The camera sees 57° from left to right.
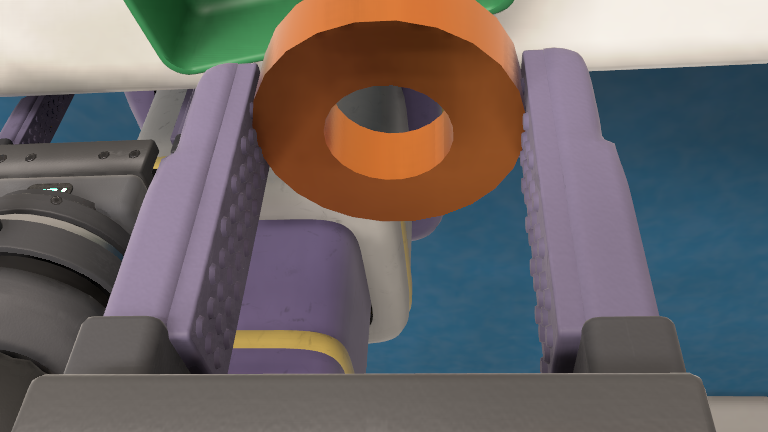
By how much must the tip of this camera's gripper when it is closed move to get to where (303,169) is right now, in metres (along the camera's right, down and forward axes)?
(-0.016, 0.014, -0.001)

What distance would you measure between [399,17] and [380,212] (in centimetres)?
4.3

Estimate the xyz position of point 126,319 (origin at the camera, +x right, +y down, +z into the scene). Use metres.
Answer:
(-0.032, 0.013, 0.088)

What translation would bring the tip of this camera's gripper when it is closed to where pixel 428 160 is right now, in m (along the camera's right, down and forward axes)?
(0.007, 0.012, -0.001)

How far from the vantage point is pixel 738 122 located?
1232 millimetres

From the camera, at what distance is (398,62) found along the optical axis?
0.108 meters

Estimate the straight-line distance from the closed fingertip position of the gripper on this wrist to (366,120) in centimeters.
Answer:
37.5

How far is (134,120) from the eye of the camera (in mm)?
1303

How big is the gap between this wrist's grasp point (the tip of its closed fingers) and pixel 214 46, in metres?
0.116

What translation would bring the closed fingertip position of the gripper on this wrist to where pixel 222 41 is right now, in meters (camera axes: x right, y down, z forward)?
(-0.053, -0.033, 0.098)

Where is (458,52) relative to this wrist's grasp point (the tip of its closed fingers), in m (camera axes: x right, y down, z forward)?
(0.010, -0.002, -0.022)

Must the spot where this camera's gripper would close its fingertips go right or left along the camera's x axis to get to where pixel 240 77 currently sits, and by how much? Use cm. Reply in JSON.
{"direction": "left", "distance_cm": 2.6}

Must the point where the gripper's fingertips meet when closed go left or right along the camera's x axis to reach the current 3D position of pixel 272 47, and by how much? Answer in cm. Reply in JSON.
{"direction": "left", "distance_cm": 1.9}

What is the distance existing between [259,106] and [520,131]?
0.043 m

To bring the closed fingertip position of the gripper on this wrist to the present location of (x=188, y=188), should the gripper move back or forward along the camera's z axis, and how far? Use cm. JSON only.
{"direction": "back", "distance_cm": 2.4}

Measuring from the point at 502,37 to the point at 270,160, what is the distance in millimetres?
45

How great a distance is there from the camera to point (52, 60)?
265 mm

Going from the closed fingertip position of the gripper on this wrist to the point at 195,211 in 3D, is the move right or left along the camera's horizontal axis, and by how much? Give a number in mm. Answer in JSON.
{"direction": "left", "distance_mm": 28}

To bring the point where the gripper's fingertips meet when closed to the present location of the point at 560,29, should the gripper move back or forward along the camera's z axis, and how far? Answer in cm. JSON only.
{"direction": "forward", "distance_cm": 11.4}

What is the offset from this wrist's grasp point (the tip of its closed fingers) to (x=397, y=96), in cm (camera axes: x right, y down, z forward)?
(0.9, -6.9, 41.8)
